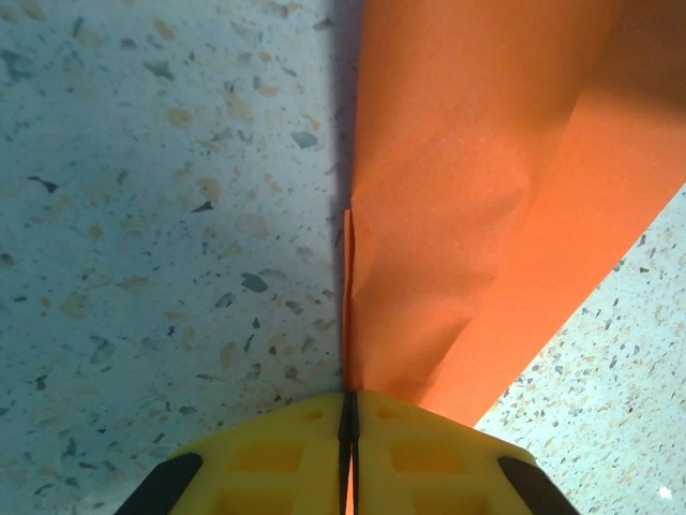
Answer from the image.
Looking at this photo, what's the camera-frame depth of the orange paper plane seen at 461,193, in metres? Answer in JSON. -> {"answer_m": 0.083}
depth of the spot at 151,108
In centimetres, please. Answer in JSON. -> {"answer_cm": 6.0}
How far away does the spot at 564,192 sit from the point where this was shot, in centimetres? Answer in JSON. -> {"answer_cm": 9.5}
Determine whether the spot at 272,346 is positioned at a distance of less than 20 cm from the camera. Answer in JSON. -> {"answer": true}
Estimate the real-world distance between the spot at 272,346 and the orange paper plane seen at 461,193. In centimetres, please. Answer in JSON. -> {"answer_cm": 4.8}
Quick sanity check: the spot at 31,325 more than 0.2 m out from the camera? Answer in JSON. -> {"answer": false}
